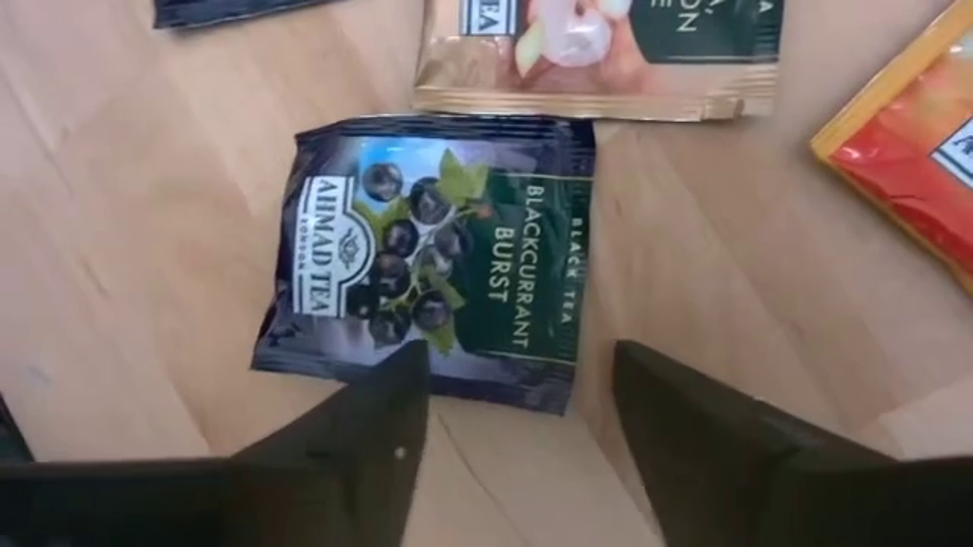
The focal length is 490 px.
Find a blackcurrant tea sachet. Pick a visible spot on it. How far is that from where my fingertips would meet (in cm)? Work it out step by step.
Where the fingertips would meet: at (529, 360), depth ~ 10.9 cm
Blackcurrant tea sachet: at (434, 252), depth ~ 8.9 cm
Forward = object depth - fingertip depth = 8.9 - 10.9 = -2.0 cm
Right of the fingertips ~ -1.9 cm
Down from the fingertips ~ -2.3 cm
Distance = sqrt(forward**2 + right**2 + down**2) = sqrt((-2.0)**2 + (-1.9)**2 + (-2.3)**2) = 3.6 cm
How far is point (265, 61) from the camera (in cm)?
9.9
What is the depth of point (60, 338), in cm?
10.9
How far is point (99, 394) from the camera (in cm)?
10.7
